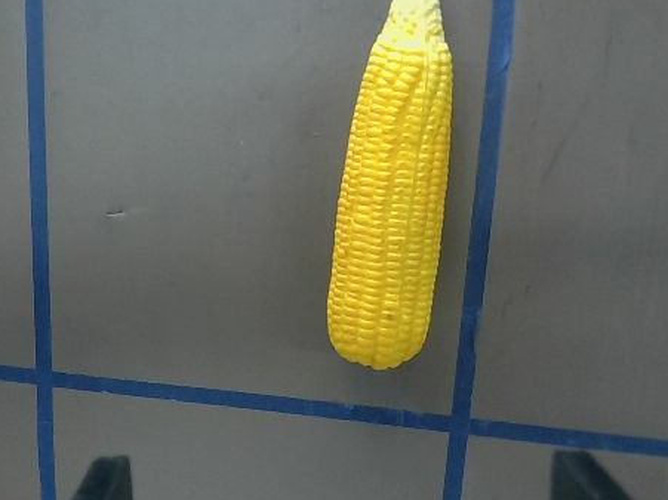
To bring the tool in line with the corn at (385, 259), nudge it right.
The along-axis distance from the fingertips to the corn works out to 15.3 cm.
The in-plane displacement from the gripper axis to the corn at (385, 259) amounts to 3.4 cm right and 2.6 cm up.
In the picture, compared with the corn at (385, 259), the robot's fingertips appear lower.
